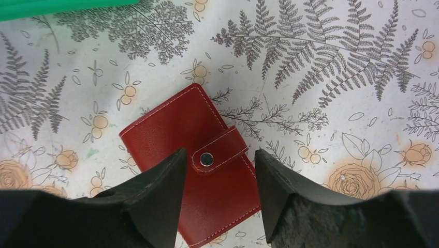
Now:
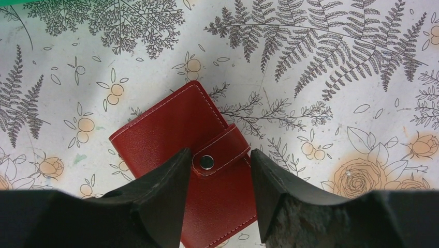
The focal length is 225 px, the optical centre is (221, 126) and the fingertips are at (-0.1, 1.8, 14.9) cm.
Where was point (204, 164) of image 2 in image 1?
[204, 161]
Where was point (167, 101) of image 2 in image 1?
[171, 101]
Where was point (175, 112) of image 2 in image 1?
[178, 112]
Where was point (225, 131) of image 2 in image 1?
[225, 131]
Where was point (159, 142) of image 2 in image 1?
[163, 139]
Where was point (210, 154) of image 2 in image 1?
[210, 152]
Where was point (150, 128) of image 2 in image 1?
[155, 126]
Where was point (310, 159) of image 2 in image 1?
[306, 163]
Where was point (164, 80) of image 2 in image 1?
[173, 84]
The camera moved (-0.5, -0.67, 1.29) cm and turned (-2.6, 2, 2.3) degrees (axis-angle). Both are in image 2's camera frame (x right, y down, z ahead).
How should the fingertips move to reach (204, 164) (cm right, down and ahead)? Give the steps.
Match in image 1: (204, 161)
Lens distortion: small, but the parallax is too slight for a reliable depth
Estimated depth ≈ 14.4 cm
Right of the camera = (x - centre x) × depth / focal length = (204 - 221) × 14.4 / 225 = -1.1 cm
Down from the camera = (y - centre y) × depth / focal length = (164 - 126) × 14.4 / 225 = 2.4 cm
From the fingertips = (right, down, depth) - fingertips = (-1.1, 2.4, 14.4) - (-0.1, 1.8, 14.9) = (-1.0, 0.6, -0.5) cm
Would the fingertips close on that exact spot? yes
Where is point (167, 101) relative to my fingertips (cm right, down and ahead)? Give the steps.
Match in image 1: (171, 101)
Lens distortion: small
Corrected for the turn = (171, 101) rotated by (2.6, -2, -2.3) degrees = (161, 93)
Shift in y = 93 - 101 = -8 px, too small to triangulate
Estimated depth ≈ 14.8 cm
Right of the camera = (x - centre x) × depth / focal length = (167 - 221) × 14.8 / 225 = -3.6 cm
Down from the camera = (y - centre y) × depth / focal length = (101 - 126) × 14.8 / 225 = -1.6 cm
From the fingertips = (right, down, depth) - fingertips = (-3.6, -1.6, 14.8) - (-0.1, 1.8, 14.9) = (-3.5, -3.4, -0.1) cm
Would the fingertips close on that exact spot? no
